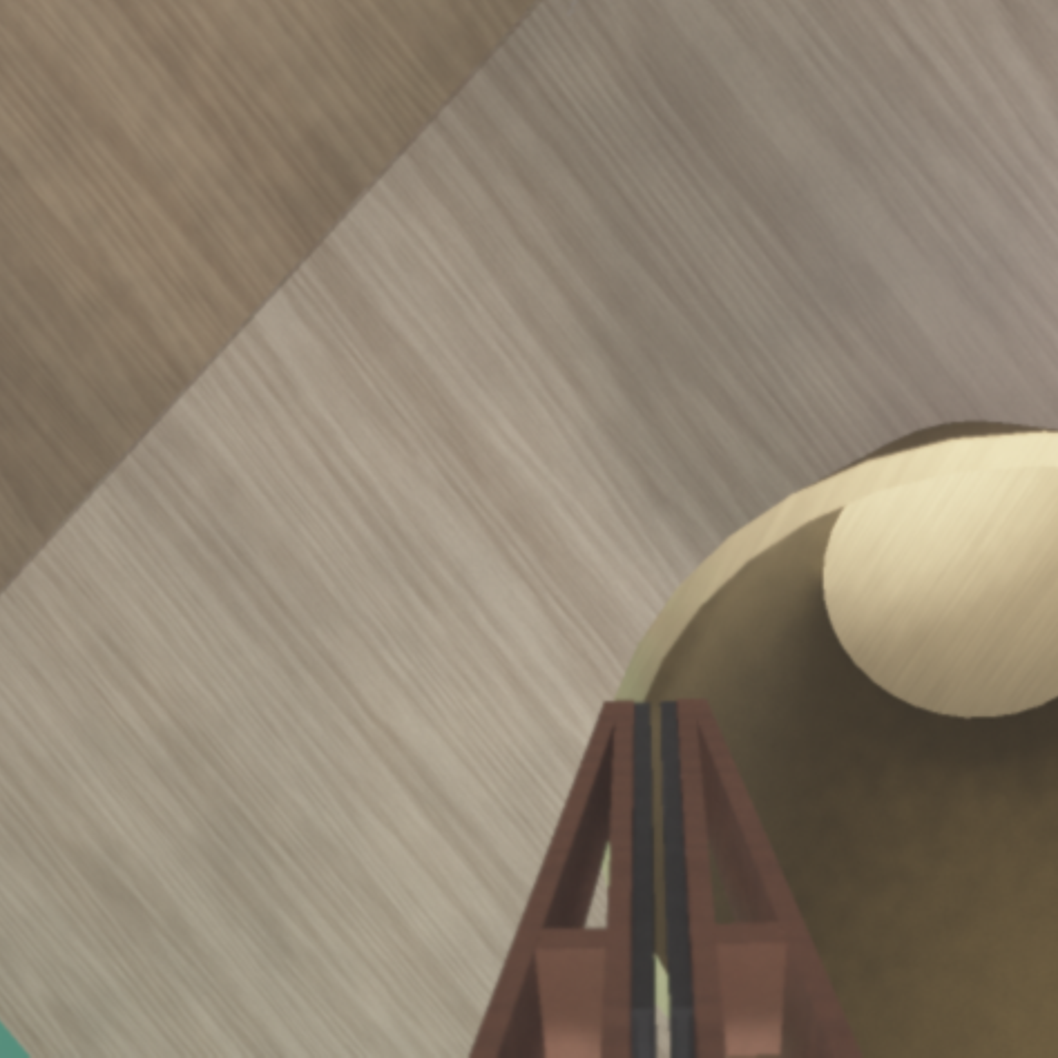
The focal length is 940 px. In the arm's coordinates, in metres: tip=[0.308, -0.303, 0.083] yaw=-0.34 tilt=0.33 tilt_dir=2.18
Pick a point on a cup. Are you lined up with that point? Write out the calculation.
Cup: at (1052, 746)
Going straight down, the gripper lands at: (707, 650)
Error right in the image ≈ 0.052 m
Error up in the image ≈ -0.038 m
Image right, in the arm's axes = (cos(yaw), sin(yaw)) = (cos(-0.34), sin(-0.34)) = (0.943, -0.333)
Image up, in the arm's axes = (-sin(yaw), cos(yaw)) = (0.333, 0.943)
Move = error right × image right + error up × image up = 0.052 × (0.943, -0.333) + (-0.038) × (0.333, 0.943) = (0.036, -0.053) m
Target = tip + move = (0.308, -0.303) + (0.036, -0.053) = (0.344, -0.356) m
Length of the move = √(0.036² + (-0.053)²) = 0.064 m
Lined up (within 0.02 m)? 0.064 ≥ 0.02, so no
